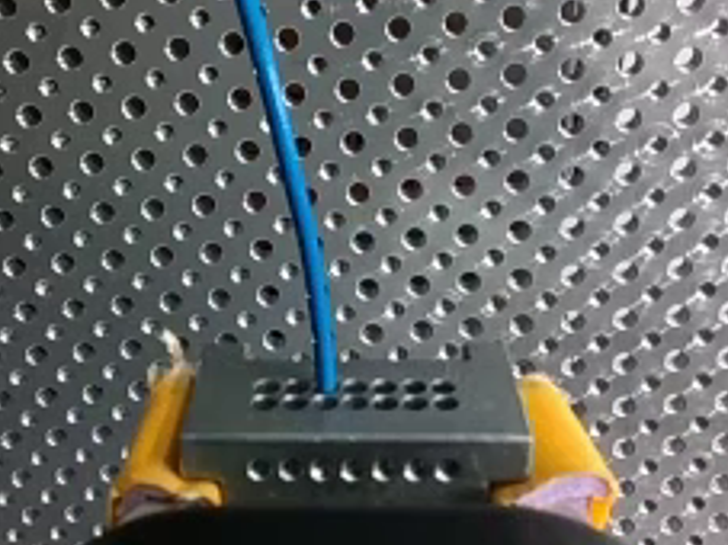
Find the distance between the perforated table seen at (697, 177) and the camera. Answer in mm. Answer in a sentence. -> It's roughly 362 mm from the lens.
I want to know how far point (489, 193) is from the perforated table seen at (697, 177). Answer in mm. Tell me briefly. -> Somewhere around 77 mm.
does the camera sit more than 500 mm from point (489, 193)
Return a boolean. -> False
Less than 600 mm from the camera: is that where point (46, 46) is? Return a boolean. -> True
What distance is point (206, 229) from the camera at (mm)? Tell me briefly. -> 376 mm, roughly.
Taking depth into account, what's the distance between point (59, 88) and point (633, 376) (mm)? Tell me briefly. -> Approximately 251 mm.
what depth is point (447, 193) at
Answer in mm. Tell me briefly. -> Around 367 mm.
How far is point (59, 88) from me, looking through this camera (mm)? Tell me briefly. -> About 355 mm.
